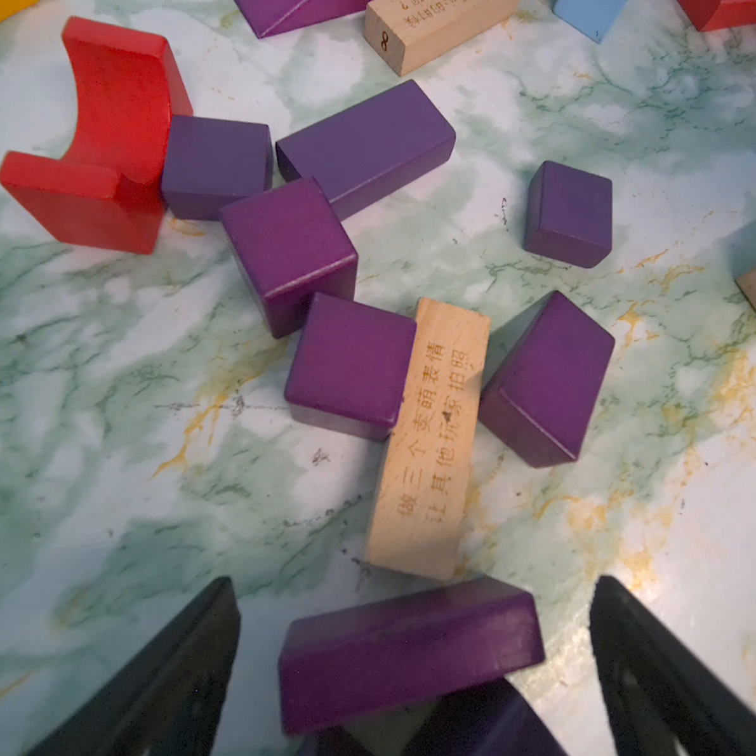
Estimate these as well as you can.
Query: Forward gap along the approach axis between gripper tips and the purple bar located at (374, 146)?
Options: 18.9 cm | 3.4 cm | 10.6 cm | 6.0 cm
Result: 10.6 cm
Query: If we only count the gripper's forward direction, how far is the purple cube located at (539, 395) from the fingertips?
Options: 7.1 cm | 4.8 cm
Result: 4.8 cm
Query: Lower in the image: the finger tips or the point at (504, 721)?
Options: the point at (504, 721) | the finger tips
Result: the point at (504, 721)
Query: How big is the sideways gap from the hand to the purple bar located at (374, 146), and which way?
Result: Left: 1.1 cm
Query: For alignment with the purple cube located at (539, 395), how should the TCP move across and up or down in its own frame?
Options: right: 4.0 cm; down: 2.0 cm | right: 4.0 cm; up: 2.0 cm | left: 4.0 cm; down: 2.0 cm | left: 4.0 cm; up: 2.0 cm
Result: right: 4.0 cm; up: 2.0 cm
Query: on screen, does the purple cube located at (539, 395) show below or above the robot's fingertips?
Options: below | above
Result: above
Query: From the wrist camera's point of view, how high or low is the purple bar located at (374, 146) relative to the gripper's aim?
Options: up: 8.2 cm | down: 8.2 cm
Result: up: 8.2 cm
